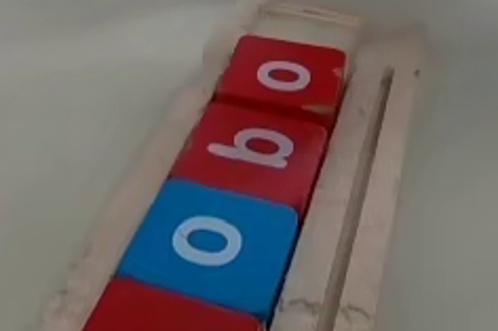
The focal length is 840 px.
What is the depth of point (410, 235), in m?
0.184
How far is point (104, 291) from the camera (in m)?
0.154
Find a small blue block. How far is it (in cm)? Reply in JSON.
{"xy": [209, 243], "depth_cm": 16.5}
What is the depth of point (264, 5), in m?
0.261
